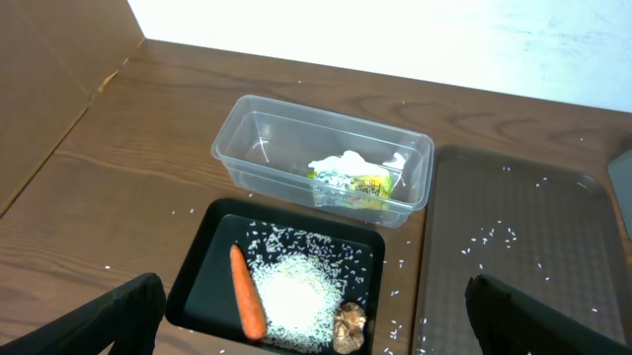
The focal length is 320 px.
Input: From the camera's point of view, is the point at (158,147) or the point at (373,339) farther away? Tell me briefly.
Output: The point at (158,147) sits farther back.
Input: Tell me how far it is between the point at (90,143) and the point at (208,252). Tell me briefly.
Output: Looks like 0.338 m.
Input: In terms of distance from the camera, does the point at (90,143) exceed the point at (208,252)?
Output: Yep
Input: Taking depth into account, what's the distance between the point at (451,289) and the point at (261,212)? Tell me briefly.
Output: Estimated: 0.310 m.
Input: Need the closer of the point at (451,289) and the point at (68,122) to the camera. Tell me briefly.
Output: I'd say the point at (451,289).
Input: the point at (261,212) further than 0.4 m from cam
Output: Yep
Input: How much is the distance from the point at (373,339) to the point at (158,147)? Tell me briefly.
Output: I'd say 0.493 m.
